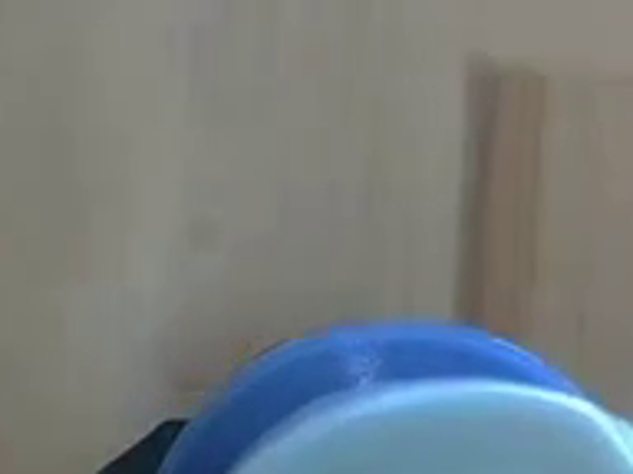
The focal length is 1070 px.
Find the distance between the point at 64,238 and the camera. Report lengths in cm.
14.2 centimetres
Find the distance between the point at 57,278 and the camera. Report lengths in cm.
14.1 centimetres
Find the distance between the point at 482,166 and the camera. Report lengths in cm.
14.7 centimetres
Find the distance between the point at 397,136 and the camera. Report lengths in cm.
14.7 centimetres
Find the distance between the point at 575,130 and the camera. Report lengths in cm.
14.9 centimetres
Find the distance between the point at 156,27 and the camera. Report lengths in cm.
14.7 centimetres
